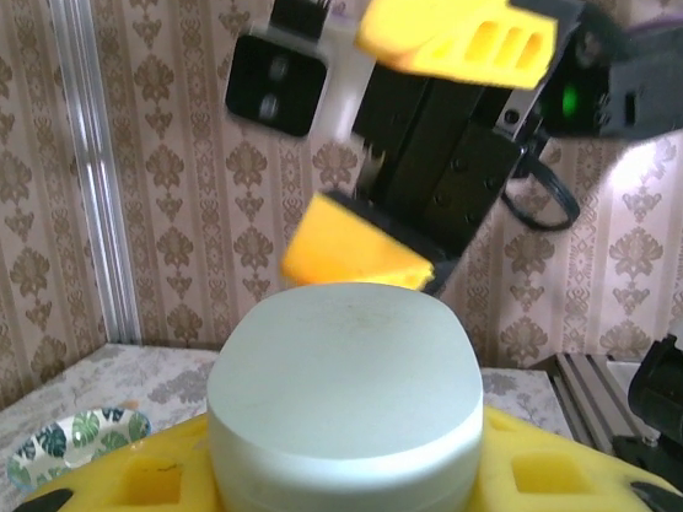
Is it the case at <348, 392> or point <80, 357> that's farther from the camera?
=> point <80, 357>
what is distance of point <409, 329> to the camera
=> approx. 2.9 inches
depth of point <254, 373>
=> approx. 2.6 inches
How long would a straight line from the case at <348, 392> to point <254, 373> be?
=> approx. 0.5 inches
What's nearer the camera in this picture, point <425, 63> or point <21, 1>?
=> point <425, 63>
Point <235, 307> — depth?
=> approx. 31.9 inches
